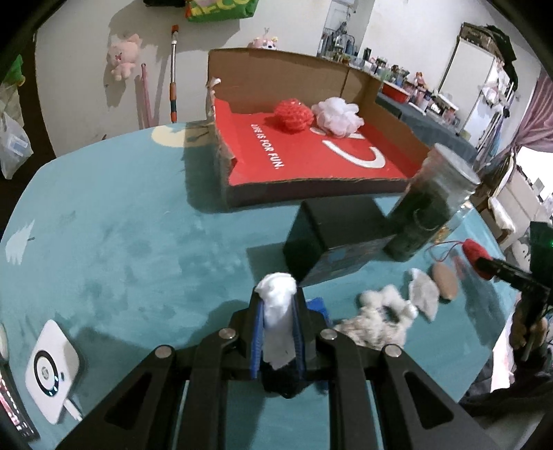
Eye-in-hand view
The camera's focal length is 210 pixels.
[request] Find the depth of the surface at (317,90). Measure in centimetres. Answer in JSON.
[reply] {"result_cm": 34.6}
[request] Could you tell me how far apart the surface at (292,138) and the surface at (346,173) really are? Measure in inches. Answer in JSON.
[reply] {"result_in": 4.1}
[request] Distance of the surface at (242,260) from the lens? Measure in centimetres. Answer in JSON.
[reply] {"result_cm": 17.6}
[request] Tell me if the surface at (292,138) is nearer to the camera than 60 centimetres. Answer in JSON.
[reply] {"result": true}
